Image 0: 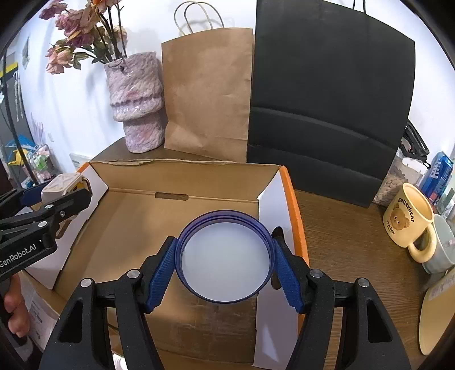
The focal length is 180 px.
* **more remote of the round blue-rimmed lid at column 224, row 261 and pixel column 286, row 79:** Pixel column 286, row 79.
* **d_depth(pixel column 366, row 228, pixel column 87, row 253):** 31 millimetres.
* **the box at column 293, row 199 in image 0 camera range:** 167 millimetres.
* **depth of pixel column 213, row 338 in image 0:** 125 millimetres.
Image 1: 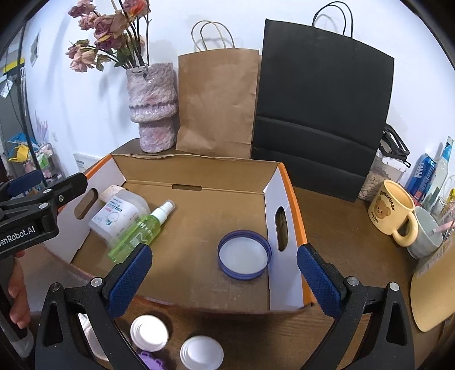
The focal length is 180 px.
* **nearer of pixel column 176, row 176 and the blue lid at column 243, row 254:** The blue lid at column 243, row 254.
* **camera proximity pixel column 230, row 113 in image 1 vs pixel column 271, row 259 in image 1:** Pixel column 271, row 259 in image 1.
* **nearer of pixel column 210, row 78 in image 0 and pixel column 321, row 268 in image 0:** Pixel column 321, row 268 in image 0.
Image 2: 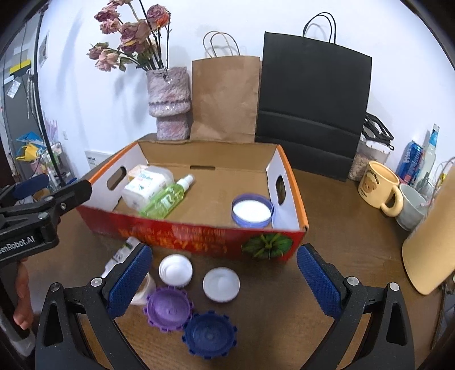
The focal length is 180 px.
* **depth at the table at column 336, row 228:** 253 millimetres.
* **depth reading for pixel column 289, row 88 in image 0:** 196 millimetres.
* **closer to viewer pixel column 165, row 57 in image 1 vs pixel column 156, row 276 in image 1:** Pixel column 156, row 276 in image 1.
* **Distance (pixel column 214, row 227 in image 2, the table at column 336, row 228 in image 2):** 219 millimetres.
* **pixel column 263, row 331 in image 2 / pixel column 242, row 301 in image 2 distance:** 44 millimetres.
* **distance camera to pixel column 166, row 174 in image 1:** 311 millimetres.
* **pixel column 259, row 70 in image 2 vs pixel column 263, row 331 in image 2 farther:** Pixel column 259, row 70 in image 2.
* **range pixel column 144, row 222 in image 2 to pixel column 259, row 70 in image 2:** 420 millimetres.
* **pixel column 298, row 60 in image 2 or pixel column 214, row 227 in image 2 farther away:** Pixel column 298, row 60 in image 2.
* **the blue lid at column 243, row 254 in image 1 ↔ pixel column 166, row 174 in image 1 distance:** 200 millimetres.
